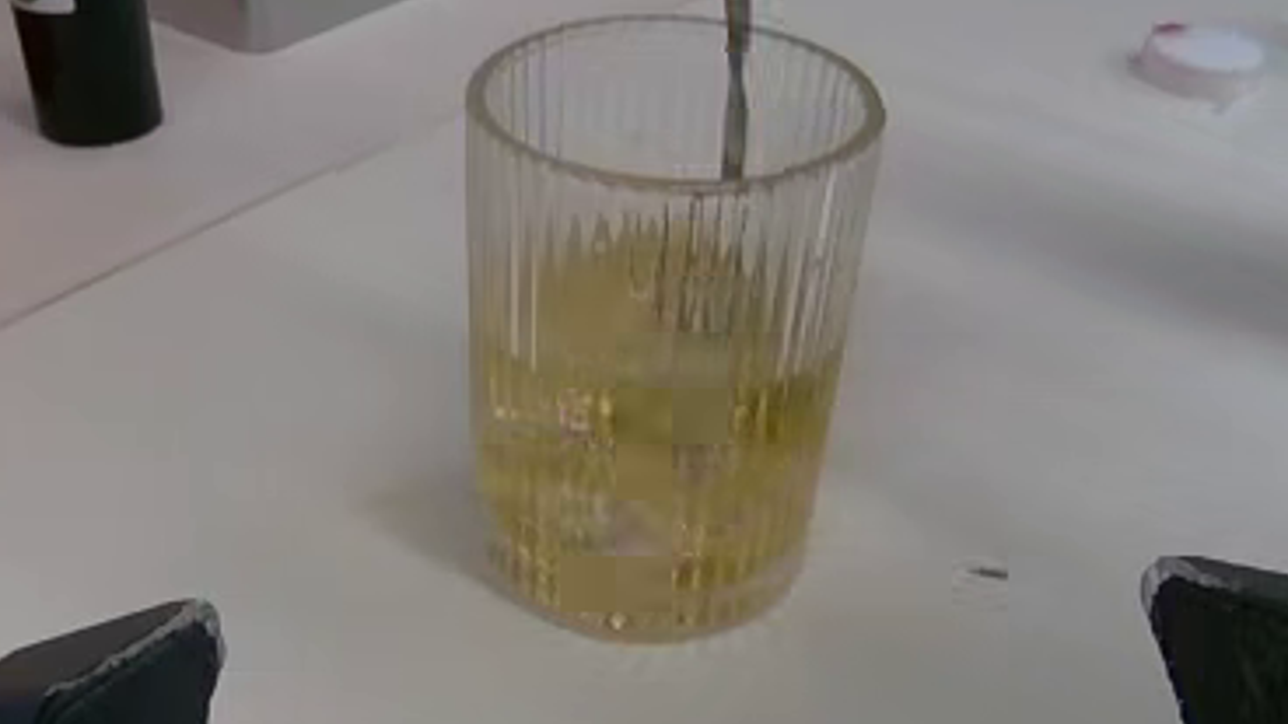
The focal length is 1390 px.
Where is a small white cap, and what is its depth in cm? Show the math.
Location: (1209, 64)
Edge pixels: (1139, 55), (1261, 71)
Size in pixels = √((1261 - 1139)² + (71 - 55)²) = 123 px
Physical size ≈ 3.8 cm
Depth = focal length × physical size / size in pixels = 1390 × 3.8 / 123 = 42.9 cm
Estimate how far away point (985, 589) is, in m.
0.27
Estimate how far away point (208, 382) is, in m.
0.32
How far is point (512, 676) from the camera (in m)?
0.25
